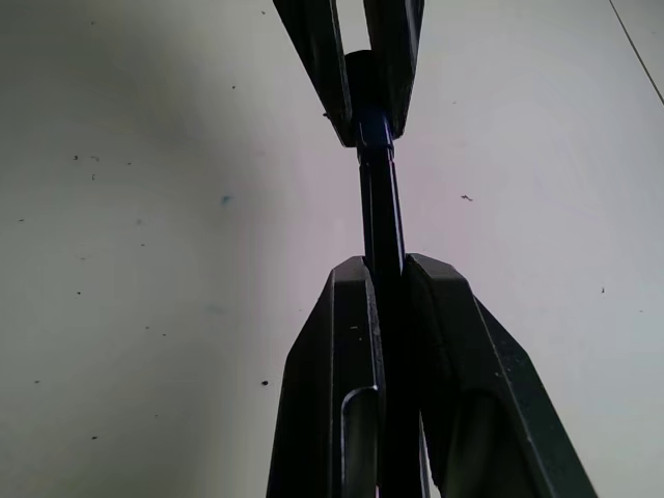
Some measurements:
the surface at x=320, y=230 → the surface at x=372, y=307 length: 3in
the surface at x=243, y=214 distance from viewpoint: 6in
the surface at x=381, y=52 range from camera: 4in
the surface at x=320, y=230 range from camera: 6in
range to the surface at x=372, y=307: 3in
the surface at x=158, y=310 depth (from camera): 5in
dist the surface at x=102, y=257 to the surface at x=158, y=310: 1in
